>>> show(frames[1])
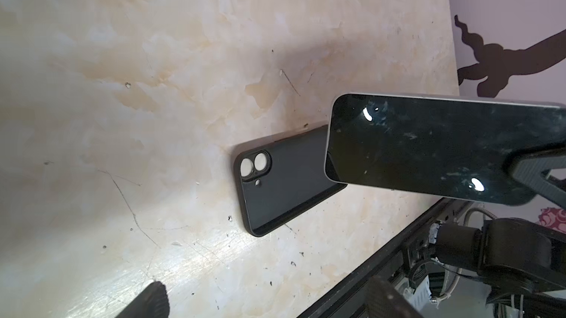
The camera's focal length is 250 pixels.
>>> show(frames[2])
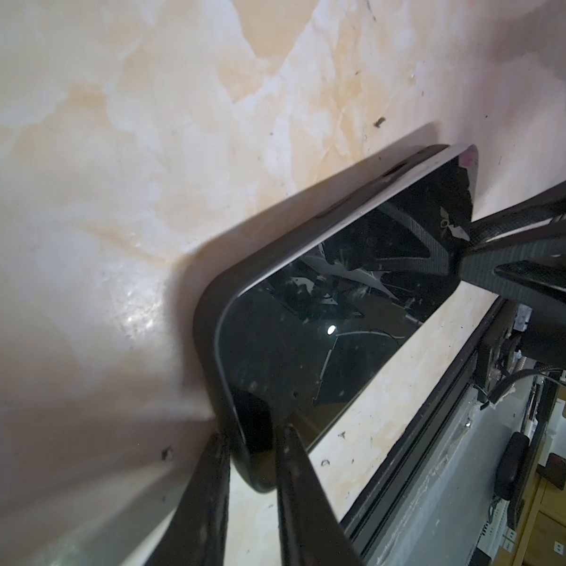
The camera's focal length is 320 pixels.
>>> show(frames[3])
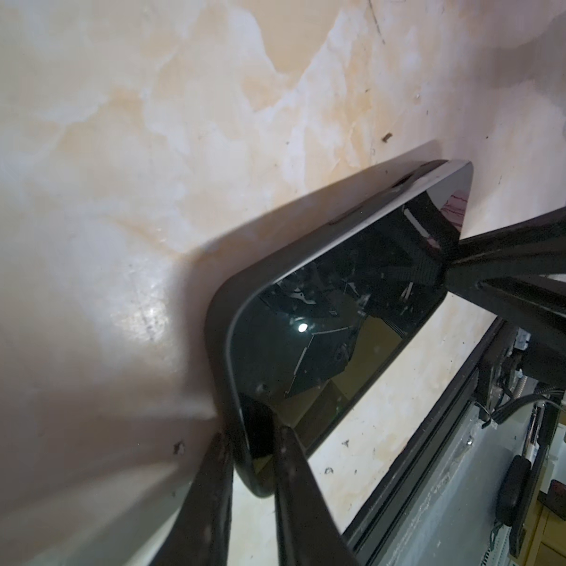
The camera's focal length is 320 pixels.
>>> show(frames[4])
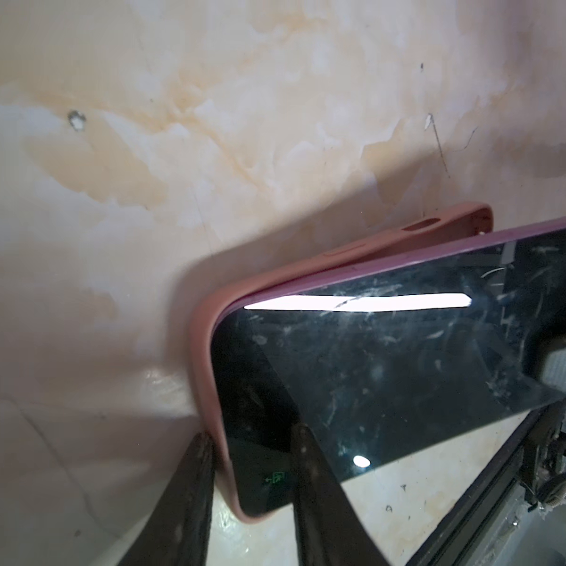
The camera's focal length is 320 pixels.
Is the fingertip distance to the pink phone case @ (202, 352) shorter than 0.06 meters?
Yes
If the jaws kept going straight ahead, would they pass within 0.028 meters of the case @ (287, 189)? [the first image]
No
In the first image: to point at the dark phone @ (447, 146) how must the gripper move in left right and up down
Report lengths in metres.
Right 0.128 meters, up 0.014 meters
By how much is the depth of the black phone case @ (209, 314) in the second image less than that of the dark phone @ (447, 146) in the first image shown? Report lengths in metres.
0.097 meters
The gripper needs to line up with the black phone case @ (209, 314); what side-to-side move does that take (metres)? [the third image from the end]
Left 0.009 meters
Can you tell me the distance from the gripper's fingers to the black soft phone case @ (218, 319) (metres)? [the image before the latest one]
~0.043 meters
